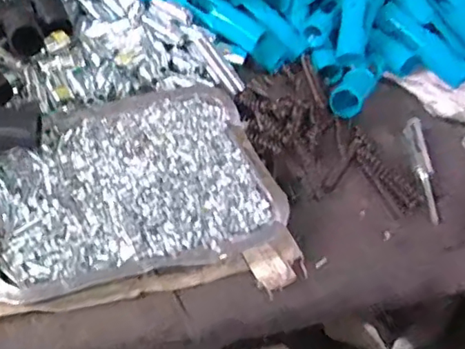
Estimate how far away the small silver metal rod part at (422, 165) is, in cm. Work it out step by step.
Edges: (409, 119), (438, 225)
Physical size ≈ 10.5 cm
Size in pixels = √((438 - 409)² + (225 - 119)²) = 110 px
Focal length ≈ 540 px
Depth = focal length × physical size / size in pixels = 540 × 10.5 / 110 = 51.5 cm
